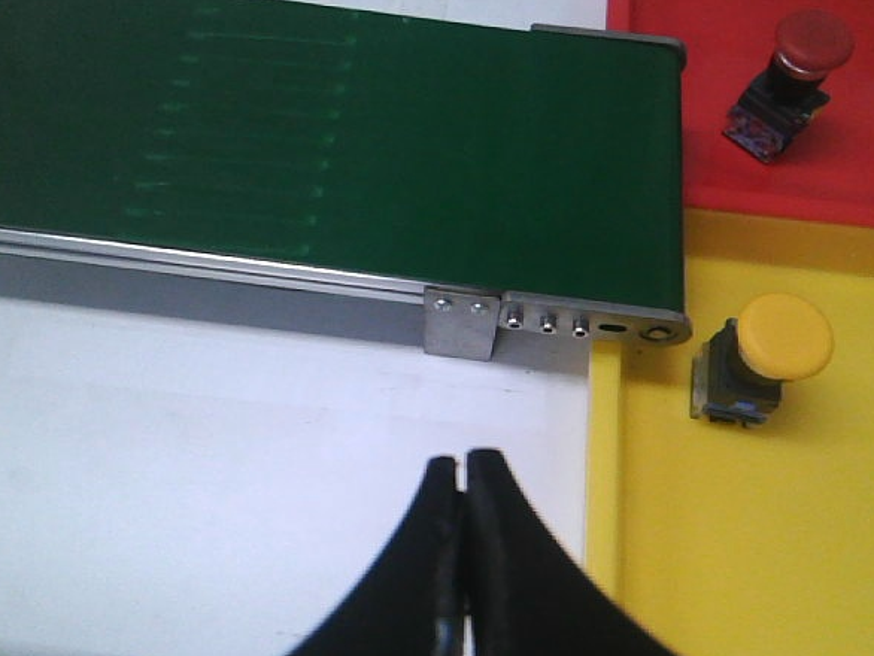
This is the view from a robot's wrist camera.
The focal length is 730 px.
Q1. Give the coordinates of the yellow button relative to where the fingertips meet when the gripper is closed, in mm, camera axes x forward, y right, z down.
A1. (179, 128, -19)

